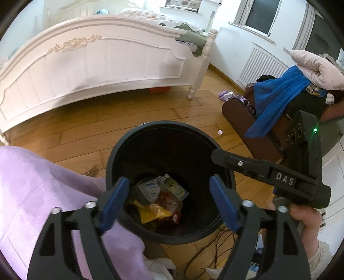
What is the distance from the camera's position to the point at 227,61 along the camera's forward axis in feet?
5.188

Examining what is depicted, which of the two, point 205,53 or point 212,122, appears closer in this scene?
point 205,53

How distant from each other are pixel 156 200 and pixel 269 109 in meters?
0.795

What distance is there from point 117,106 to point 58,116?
53.4cm

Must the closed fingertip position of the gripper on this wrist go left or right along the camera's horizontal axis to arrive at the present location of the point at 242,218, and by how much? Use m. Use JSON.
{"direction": "right", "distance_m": 0.047}

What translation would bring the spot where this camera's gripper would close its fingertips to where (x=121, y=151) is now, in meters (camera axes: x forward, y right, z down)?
(0.142, -0.103, -0.017)

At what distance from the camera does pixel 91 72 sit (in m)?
0.636

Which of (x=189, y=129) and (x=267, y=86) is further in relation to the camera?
(x=267, y=86)

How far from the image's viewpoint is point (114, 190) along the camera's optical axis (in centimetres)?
9.1

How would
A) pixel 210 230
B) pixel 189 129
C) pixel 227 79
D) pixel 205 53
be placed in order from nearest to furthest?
1. pixel 210 230
2. pixel 189 129
3. pixel 205 53
4. pixel 227 79

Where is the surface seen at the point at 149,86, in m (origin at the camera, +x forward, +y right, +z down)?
(0.951, -0.157, -0.437)

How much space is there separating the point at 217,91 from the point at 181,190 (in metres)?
1.440

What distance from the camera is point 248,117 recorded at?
921mm

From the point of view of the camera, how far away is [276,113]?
592mm

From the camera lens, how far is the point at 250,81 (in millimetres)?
1305

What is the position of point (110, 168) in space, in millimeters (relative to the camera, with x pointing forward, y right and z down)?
(227, -110, 45)

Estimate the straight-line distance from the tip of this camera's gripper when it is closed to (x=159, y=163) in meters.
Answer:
0.338

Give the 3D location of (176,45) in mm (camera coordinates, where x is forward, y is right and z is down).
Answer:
(720, 45, -672)

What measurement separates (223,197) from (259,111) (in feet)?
2.958

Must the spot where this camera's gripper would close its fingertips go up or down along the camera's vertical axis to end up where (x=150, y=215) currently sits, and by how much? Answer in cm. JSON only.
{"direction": "down", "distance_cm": 21.4}

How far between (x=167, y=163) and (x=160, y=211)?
174 millimetres

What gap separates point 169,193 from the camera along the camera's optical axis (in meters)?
0.468

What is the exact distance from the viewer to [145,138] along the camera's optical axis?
1.098 feet

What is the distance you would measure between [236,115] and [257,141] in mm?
292

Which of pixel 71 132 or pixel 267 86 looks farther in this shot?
pixel 71 132

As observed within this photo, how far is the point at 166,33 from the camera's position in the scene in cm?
61.8

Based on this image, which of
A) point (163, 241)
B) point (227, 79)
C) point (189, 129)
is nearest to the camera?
point (163, 241)
